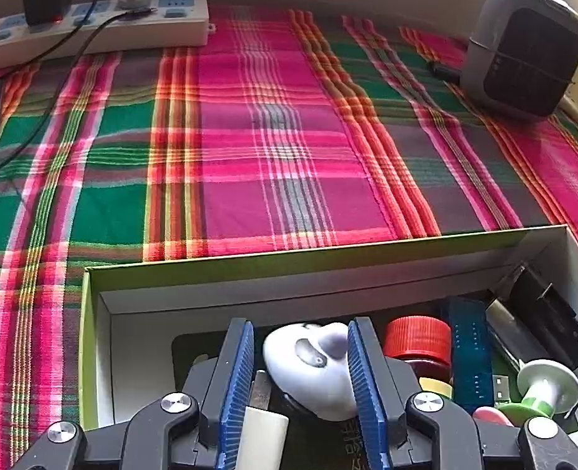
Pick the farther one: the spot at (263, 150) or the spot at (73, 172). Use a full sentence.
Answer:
Between the spot at (263, 150) and the spot at (73, 172), the greater distance from the camera belongs to the spot at (263, 150).
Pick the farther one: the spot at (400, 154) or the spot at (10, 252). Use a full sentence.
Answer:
Between the spot at (400, 154) and the spot at (10, 252), the greater distance from the camera belongs to the spot at (400, 154).
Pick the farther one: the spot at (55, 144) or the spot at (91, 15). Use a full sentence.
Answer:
Between the spot at (55, 144) and the spot at (91, 15), the greater distance from the camera belongs to the spot at (91, 15).
